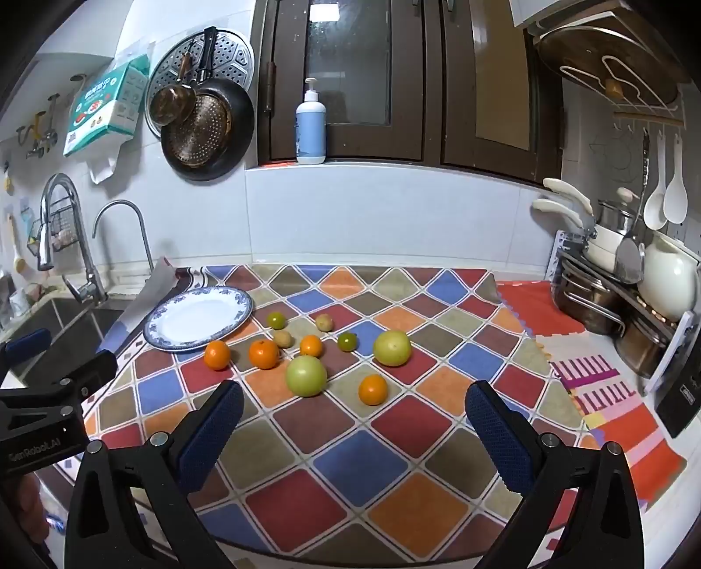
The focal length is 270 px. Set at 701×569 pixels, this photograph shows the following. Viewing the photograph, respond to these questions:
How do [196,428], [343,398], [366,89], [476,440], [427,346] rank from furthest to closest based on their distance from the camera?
[366,89] > [427,346] > [343,398] > [476,440] > [196,428]

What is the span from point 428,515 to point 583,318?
0.516m

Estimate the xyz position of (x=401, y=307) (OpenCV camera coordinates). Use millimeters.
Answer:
(85, 12, 488)

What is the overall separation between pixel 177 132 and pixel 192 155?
68 mm

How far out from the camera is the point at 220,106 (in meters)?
0.355

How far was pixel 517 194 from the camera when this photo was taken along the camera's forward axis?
1.585ft

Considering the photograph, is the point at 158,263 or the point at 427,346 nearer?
the point at 427,346

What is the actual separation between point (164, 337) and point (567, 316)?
2.594ft

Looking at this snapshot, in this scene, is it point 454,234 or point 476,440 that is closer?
point 476,440

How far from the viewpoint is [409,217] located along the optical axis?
519mm

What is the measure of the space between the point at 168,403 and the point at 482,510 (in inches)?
14.47

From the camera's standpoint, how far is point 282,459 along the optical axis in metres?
0.224

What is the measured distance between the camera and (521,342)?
38.9cm

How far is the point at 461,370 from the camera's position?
342 millimetres

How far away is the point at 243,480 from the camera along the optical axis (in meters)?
0.197

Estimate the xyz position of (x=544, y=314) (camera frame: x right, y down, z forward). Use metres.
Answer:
(0.402, 0.028, 0.468)

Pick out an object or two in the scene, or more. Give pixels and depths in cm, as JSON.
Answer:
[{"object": "checkered tabletop", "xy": [394, 473], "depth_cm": 21.6}]

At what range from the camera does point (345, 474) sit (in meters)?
0.215
